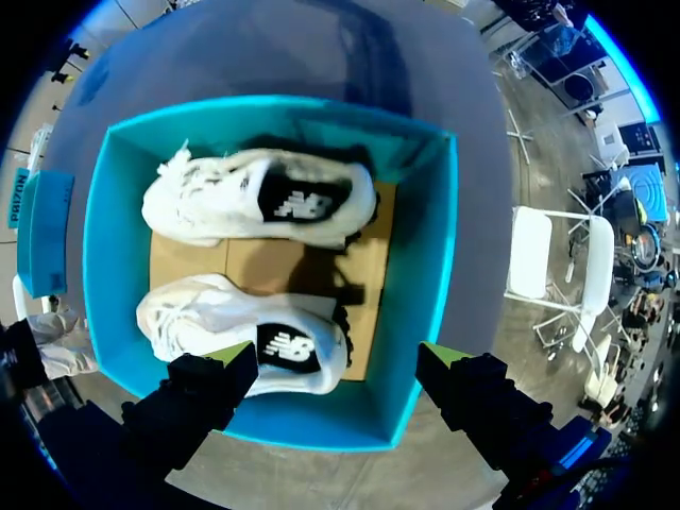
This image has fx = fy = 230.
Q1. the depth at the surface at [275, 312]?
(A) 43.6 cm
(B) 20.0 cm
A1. (B)

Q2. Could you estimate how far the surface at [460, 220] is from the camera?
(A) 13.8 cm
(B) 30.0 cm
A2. (B)

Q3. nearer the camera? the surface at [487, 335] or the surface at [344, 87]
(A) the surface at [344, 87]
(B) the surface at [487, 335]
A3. (A)

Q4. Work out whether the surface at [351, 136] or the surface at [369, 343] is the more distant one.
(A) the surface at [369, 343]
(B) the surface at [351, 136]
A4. (A)

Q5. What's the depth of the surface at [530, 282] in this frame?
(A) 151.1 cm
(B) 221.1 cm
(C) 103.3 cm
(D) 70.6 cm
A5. (D)

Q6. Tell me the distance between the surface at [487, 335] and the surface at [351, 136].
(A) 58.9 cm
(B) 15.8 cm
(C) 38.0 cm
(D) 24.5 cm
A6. (C)

